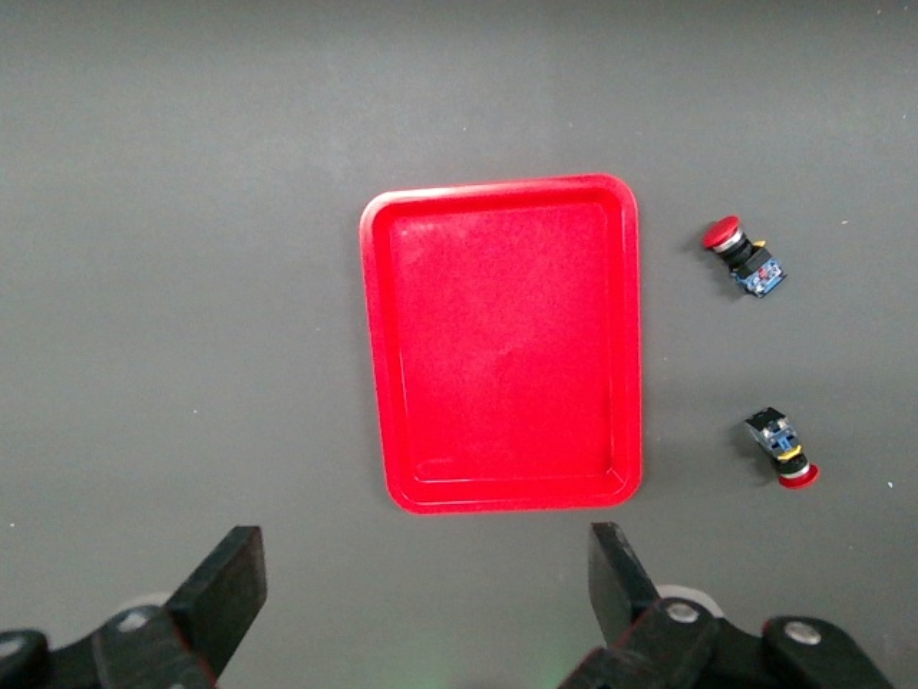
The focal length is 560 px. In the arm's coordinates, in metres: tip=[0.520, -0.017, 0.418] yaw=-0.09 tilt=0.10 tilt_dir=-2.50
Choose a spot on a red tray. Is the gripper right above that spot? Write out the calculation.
Red tray: at (501, 345)
Going straight down, the gripper lands at: (482, 348)
Offset right in the picture ≈ 0.019 m
Offset up in the picture ≈ 0.004 m
Picture right, in the arm's axes = (cos(yaw), sin(yaw)) = (cos(-0.09), sin(-0.09)) = (0.996, -0.090)
Picture up, in the arm's axes = (-sin(yaw), cos(yaw)) = (0.090, 0.996)
Move = offset right × picture right + offset up × picture up = 0.019 × (0.996, -0.090) + 0.004 × (0.090, 0.996) = (0.019, 0.002) m
Goal = tip + move = (0.520, -0.017) + (0.019, 0.002) = (0.539, -0.015) m
Distance to move = √(0.019² + 0.002²) = 0.019 m
Lined up (within 0.02 m)? 0.019 < 0.02, so yes
